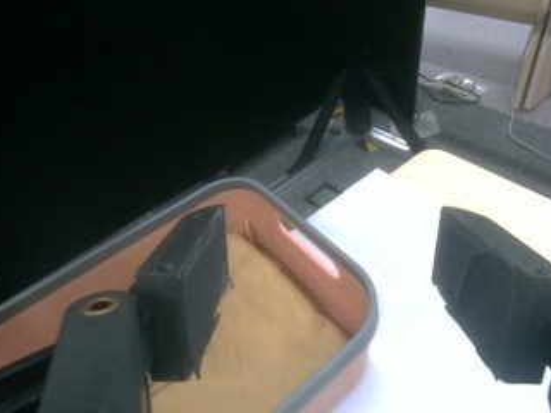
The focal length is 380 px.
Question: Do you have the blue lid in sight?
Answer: no

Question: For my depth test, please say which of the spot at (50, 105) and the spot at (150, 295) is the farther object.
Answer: the spot at (50, 105)

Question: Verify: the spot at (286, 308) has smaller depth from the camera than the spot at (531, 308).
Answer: no

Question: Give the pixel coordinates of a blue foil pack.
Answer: not in view

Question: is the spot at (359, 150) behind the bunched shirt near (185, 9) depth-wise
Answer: not found

